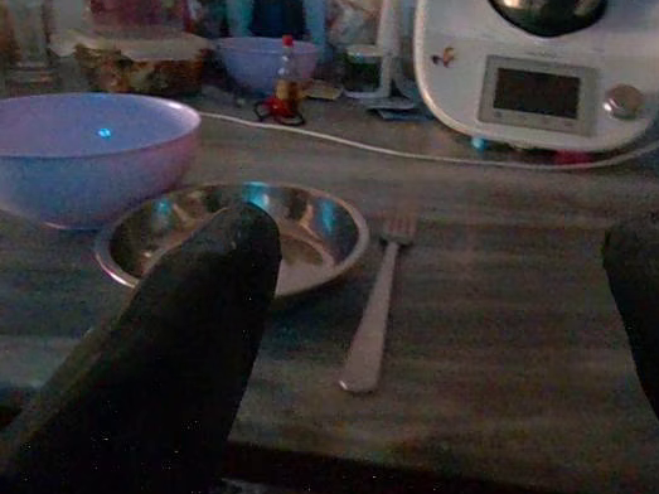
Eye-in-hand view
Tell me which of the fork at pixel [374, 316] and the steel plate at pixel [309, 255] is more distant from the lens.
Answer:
the steel plate
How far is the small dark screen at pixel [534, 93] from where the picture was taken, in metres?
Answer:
about 0.545 m
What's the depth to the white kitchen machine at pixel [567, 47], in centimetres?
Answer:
about 56.0 cm
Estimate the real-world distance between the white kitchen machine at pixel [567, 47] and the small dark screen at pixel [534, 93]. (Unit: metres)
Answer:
about 0.069 m
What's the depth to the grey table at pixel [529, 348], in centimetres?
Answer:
about 24.5 cm
